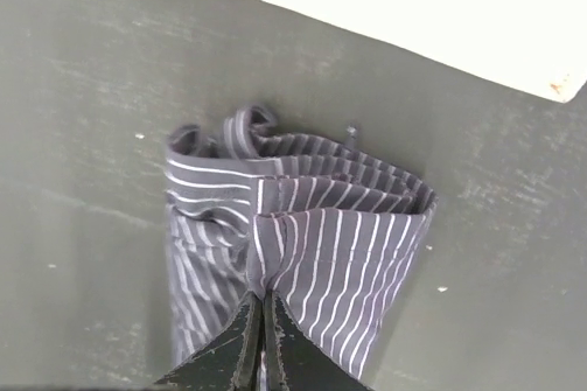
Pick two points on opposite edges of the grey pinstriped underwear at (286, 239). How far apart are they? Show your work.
Physical span ≈ 10.7 cm
Endpoints: (170, 231), (416, 249)
Span in pixels = √((416 − 170)² + (249 − 231)²) = 247 px
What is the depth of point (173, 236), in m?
0.208
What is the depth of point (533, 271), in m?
0.188
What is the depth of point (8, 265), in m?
0.248
